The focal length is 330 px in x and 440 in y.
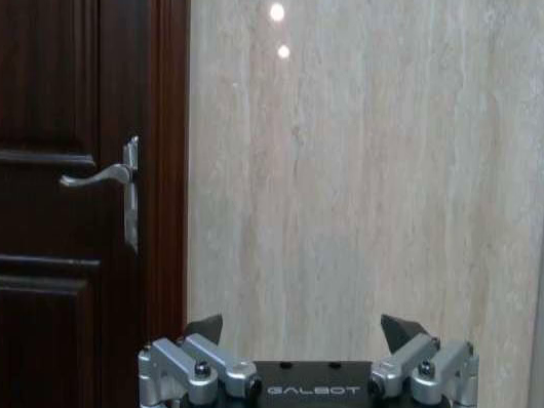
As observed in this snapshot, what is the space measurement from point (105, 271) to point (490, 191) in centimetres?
63.8

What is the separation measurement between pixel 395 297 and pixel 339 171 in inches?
6.41

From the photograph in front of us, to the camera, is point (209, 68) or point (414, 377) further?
point (209, 68)

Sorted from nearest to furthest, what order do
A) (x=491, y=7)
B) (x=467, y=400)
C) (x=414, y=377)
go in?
(x=414, y=377) → (x=467, y=400) → (x=491, y=7)

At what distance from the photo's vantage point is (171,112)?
1.512 ft

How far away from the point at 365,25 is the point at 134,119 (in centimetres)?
39.6

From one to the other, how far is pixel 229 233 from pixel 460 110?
0.354m

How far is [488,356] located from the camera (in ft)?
1.554

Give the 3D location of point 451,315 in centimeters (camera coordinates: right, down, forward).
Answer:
(26.5, 12.3, 47.3)

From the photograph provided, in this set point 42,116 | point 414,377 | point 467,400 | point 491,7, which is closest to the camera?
point 414,377

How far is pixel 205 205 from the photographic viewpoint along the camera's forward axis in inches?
19.08

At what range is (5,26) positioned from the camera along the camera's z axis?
0.593 m

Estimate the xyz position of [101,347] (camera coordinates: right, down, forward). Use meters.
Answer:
(-0.312, 0.197, 0.613)

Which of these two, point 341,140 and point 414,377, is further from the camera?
point 341,140

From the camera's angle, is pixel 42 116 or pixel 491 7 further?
pixel 42 116

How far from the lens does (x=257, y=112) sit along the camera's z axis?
0.473 meters

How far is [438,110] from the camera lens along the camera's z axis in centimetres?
45.8

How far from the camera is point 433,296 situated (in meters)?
0.473

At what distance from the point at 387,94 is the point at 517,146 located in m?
0.195

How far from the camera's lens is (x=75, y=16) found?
58.3 cm

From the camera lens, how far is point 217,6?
0.469 meters

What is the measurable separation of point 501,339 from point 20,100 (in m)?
0.842

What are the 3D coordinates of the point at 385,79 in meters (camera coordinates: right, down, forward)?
(0.160, -0.132, 0.460)
